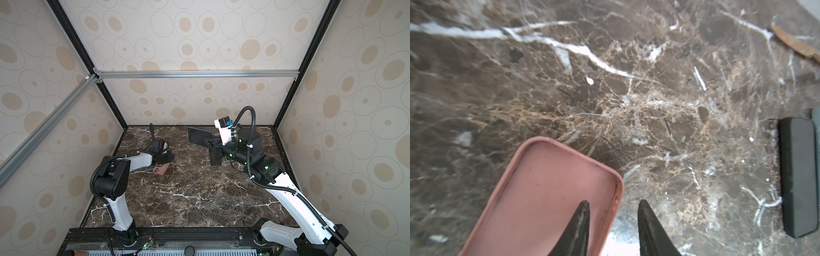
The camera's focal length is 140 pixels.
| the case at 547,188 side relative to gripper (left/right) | Left. |
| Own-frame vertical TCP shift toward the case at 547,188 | Up. |
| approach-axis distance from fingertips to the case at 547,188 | 0.7 cm. |
